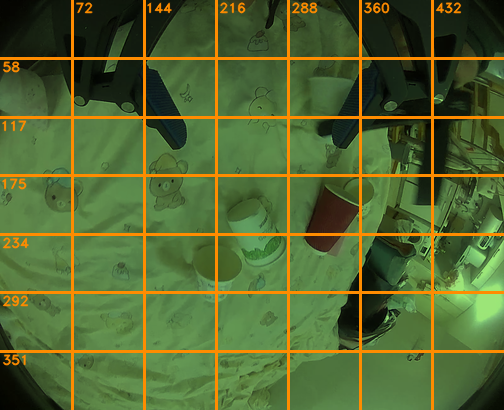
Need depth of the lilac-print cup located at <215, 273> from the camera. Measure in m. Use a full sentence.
Relative to the camera, the lilac-print cup located at <215, 273> sits at a depth of 0.241 m.
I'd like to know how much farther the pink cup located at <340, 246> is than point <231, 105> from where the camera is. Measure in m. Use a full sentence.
The range offset of the pink cup located at <340, 246> beyond point <231, 105> is 0.196 m.
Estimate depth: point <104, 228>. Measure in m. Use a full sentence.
The estimated depth of point <104, 228> from the camera is 0.174 m.
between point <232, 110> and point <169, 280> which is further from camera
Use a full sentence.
Between point <232, 110> and point <169, 280>, the greater distance from the camera belongs to point <169, 280>.
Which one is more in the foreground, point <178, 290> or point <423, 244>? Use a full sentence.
Of point <423, 244> and point <178, 290>, the one nearer the lens is point <178, 290>.
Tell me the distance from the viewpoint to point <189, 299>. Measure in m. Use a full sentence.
The camera is separated from point <189, 299> by 0.285 m.
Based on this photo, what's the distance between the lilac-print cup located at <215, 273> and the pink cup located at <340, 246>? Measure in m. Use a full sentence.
The 3D distance between the lilac-print cup located at <215, 273> and the pink cup located at <340, 246> comes to 0.287 m.
